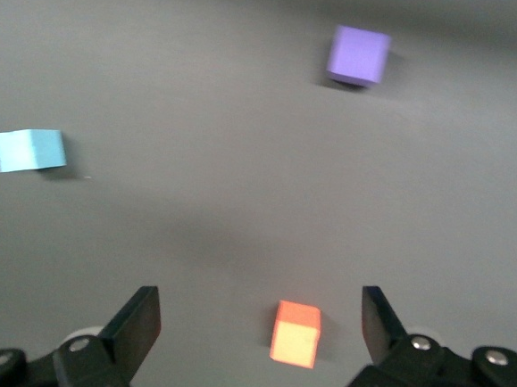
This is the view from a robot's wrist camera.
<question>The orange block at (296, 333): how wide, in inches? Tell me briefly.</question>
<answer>2.6 inches</answer>
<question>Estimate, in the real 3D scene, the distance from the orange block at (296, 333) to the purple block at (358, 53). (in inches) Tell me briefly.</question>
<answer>About 15.6 inches.</answer>
